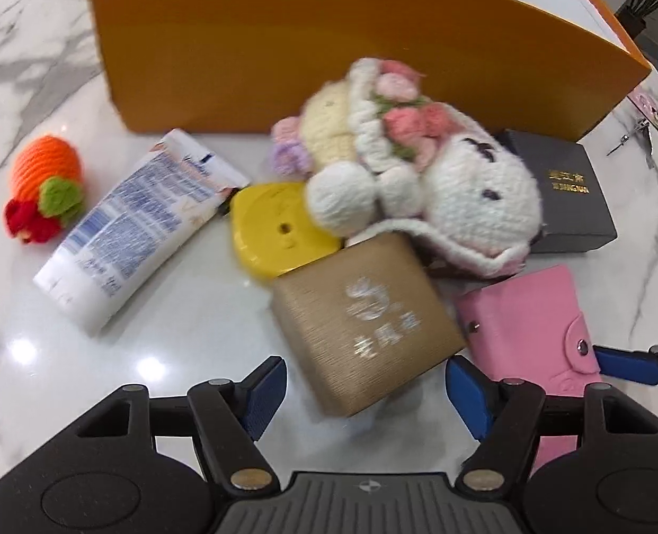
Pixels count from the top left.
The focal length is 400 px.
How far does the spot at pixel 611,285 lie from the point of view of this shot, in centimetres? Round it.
23 centimetres.

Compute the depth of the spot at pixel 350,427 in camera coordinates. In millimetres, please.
172 millimetres.

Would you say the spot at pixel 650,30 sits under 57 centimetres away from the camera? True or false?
False.

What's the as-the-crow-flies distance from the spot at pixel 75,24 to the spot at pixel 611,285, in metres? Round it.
0.47 metres.

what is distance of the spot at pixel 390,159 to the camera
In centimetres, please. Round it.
15 centimetres.

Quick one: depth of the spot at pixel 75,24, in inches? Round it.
9 inches.

